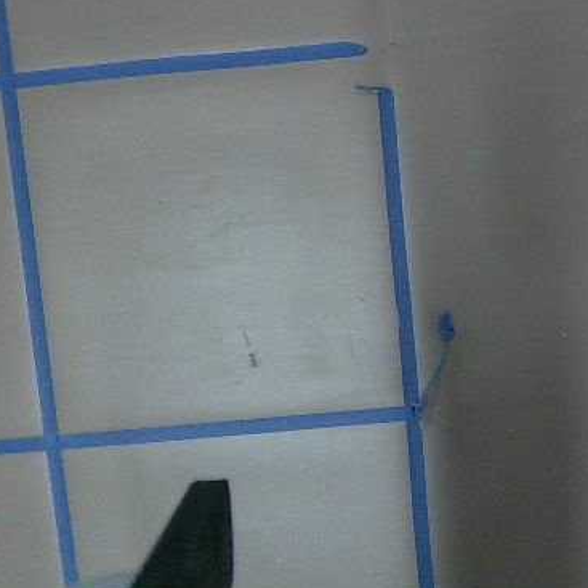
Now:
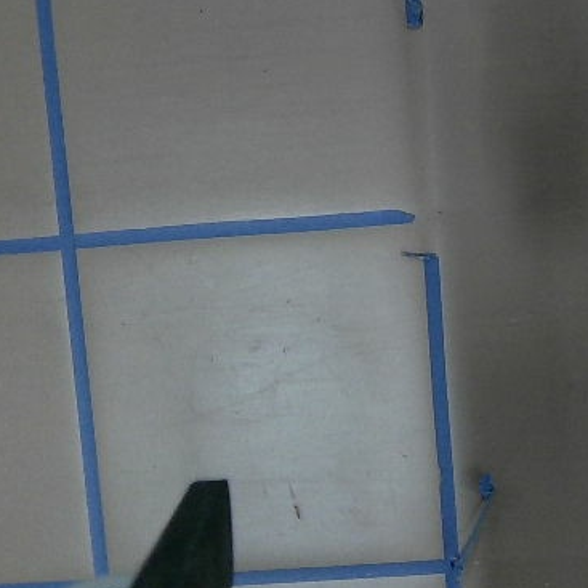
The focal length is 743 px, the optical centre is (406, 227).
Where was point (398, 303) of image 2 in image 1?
[352, 140]
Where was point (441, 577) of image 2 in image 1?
[402, 424]
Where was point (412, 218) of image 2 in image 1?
[365, 51]
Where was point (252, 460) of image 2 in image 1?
[204, 307]
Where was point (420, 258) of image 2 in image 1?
[374, 92]
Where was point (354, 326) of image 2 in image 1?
[308, 164]
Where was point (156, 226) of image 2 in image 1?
[99, 64]
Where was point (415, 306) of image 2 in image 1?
[370, 143]
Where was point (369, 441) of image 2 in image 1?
[325, 284]
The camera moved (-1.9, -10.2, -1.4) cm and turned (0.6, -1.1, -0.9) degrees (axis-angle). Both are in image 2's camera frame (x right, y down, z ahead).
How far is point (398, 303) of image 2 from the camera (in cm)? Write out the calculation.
In image 1: (352, 140)
Lens distortion: small
With the camera's turn undone = (352, 140) rotated by (-0.6, 1.1, 0.9) degrees = (368, 147)
Shift in y = 147 - 303 = -156 px
Pixels from centre = 147 - 227 = -80 px
Depth = (focal length * move down - pixels from centre * move ahead) / shift = (743 * (-10.2) - (-80) * (-1.4)) / (-156) = (-7578.6 - 112) / (-156) = -7690.6 / (-156) = 49.3 cm
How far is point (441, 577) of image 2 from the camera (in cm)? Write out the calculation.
In image 1: (402, 424)
Lens distortion: small
With the camera's turn undone = (402, 424) rotated by (-0.6, 1.1, 0.9) degrees = (413, 432)
Shift in y = 432 - 577 = -145 px
Pixels from centre = 432 - 227 = 205 px
Depth = (focal length * move down - pixels from centre * move ahead) / shift = (743 * (-10.2) - 205 * (-1.4)) / (-145) = (-7578.6 - (-287)) / (-145) = -7291.6 / (-145) = 50.3 cm
